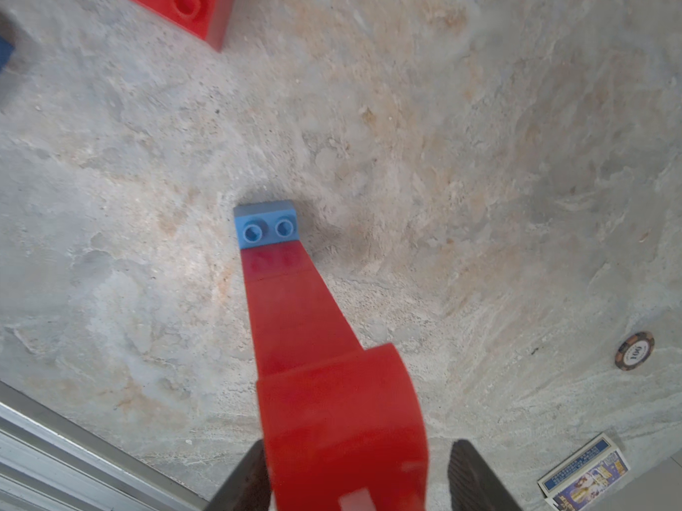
### Measured only along the gripper's pointing direction, how far away from the fingertips is the light blue brick located at (266,227) (centimeters)?
That'd be 10.1 centimetres.

### Shift needed to aim at the light blue brick located at (266,227), excluding any forward motion (centimeters)?
5.1 centimetres to the left and 2.4 centimetres up to line up with the light blue brick located at (266,227).

